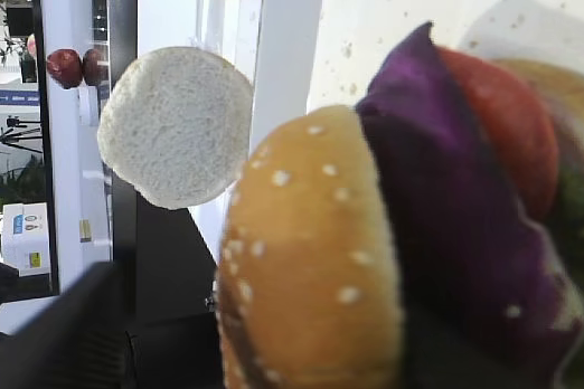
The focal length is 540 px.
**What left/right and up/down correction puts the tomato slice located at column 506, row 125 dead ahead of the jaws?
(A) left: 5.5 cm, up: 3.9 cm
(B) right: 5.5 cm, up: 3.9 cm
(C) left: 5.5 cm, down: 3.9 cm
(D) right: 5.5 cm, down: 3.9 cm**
(B) right: 5.5 cm, up: 3.9 cm

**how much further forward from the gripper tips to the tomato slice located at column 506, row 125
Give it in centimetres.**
0.7 cm

